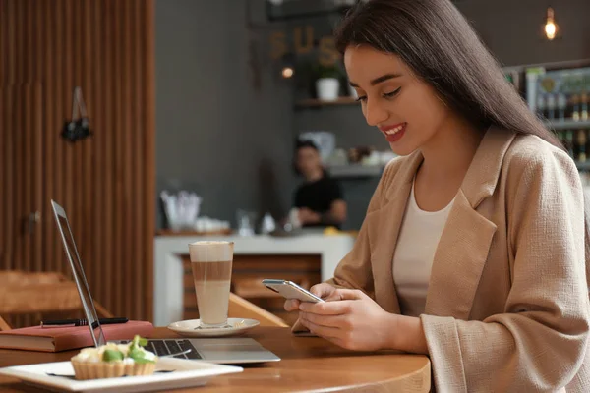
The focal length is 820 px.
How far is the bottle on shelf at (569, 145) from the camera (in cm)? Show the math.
Opposite edges: (570, 129), (571, 156)
Real size ≈ 22.3 cm
Size in pixels = √((571 - 570)² + (156 - 129)²) = 27 px
Distance = focal length × real size / size in pixels = 820 × 22.3 / 27 = 677.3 cm
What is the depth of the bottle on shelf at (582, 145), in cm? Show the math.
Opposite edges: (582, 129), (584, 162)
Real size ≈ 27.9 cm
Size in pixels = √((584 - 582)² + (162 - 129)²) = 33 px
Distance = focal length × real size / size in pixels = 820 × 27.9 / 33 = 693.3 cm
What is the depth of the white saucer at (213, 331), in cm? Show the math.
Opposite edges: (168, 328), (259, 324)
Real size ≈ 18.5 cm
Size in pixels = √((259 - 168)² + (328 - 324)²) = 91 px
Distance = focal length × real size / size in pixels = 820 × 18.5 / 91 = 166.7 cm
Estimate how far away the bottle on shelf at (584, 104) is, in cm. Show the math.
Opposite edges: (585, 91), (585, 120)
Real size ≈ 24.5 cm
Size in pixels = 120 - 91 = 29 px
Distance = focal length × real size / size in pixels = 820 × 24.5 / 29 = 692.8 cm
